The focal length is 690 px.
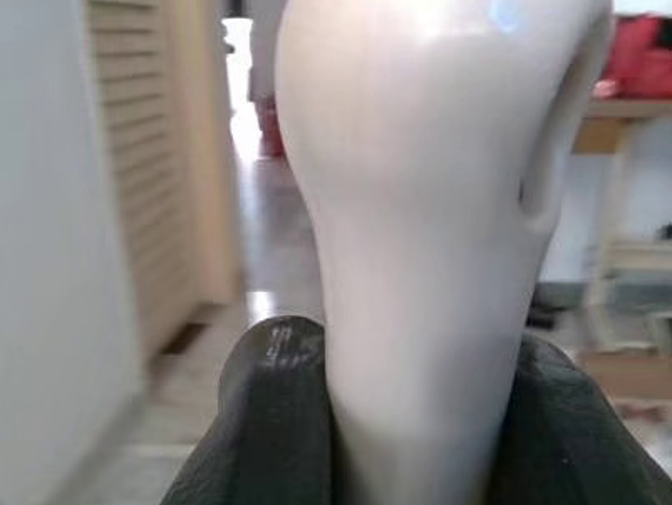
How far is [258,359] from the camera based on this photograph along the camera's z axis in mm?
79

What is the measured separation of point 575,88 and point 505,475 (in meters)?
0.040

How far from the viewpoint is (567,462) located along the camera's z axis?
6.2cm

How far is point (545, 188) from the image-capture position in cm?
6.6

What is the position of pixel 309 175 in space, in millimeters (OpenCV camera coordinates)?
(-3, -8, 70)

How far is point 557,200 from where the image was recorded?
0.229 feet

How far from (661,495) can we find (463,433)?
0.019 m

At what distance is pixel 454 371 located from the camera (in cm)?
6.6

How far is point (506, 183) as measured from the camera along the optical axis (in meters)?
0.060

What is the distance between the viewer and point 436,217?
6.4 centimetres

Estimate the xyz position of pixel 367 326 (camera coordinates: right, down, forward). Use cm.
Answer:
(0.3, 0.8, 7.0)

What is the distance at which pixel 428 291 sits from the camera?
67 mm

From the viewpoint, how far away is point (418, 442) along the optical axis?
67mm

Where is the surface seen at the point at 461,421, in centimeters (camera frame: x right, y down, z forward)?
(1.2, 1.7, 6.6)
